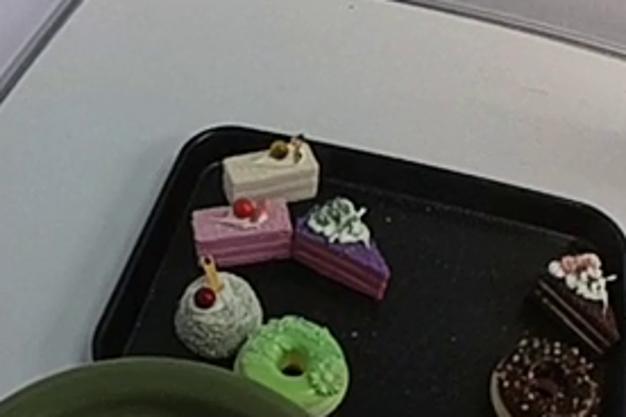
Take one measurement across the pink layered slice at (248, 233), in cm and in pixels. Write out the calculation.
Physical size ≈ 6.4 cm
Edges: (196, 241), (291, 228)
Size in pixels = sqrt((291 - 196)^2 + (241 - 228)^2) = 96 px
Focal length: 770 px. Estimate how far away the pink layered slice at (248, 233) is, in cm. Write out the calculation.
Depth = focal length * physical size / size in pixels = 770 * 6.4 / 96 = 51.3 cm
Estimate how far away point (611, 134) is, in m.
0.608
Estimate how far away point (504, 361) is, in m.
0.468
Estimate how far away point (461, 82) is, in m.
0.647
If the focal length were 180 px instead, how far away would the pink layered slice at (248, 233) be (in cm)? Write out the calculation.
Depth = focal length * physical size / size in pixels = 180 * 6.4 / 96 = 12.0 cm
